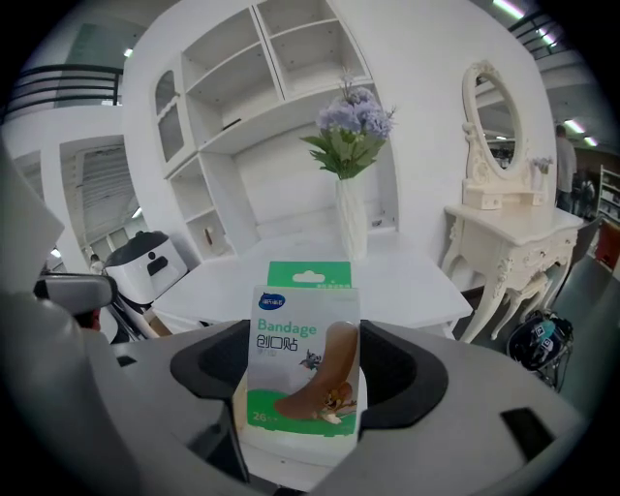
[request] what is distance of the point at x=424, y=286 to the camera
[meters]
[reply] 0.24 m
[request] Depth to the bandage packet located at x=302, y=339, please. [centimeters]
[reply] 7 cm
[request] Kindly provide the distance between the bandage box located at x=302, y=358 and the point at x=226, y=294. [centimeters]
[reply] 40 cm
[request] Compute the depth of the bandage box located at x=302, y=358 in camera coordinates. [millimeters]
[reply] 72 mm
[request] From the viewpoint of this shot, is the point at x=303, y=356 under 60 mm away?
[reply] no
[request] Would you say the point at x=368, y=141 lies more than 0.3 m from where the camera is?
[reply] no
